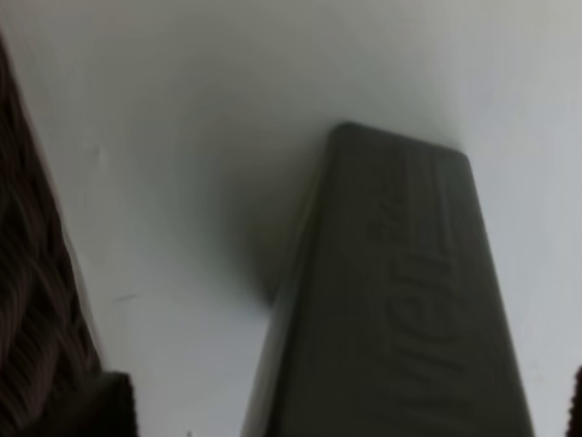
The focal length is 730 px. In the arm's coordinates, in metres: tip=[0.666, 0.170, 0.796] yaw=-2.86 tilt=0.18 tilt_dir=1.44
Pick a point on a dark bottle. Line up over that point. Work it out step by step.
Dark bottle: pixel (396, 323)
Going straight down, the gripper lands at: (360, 209)
Offset right in the picture: about 0.007 m
Offset up in the picture: about 0.023 m, after correcting for the viewing angle (in raw pixels, the point is below the landing spot)
Picture right, in the arm's axes = (cos(yaw), sin(yaw)) = (cos(-2.86), sin(-2.86)) = (-0.961, -0.278)
Picture up, in the arm's axes = (-sin(yaw), cos(yaw)) = (0.278, -0.961)
Move = offset right * picture right + offset up * picture up = 0.007 * (-0.961, -0.278) + 0.023 * (0.278, -0.961) = (0.000, -0.024) m
Goal = tip + move = (0.666, 0.170) + (0.000, -0.024) = (0.666, 0.146) m
Length of the move = sqrt(0.000^2 + (-0.024)^2) = 0.024 m
Already lined up (within 0.02 m)? 0.024 >= 0.02, so no
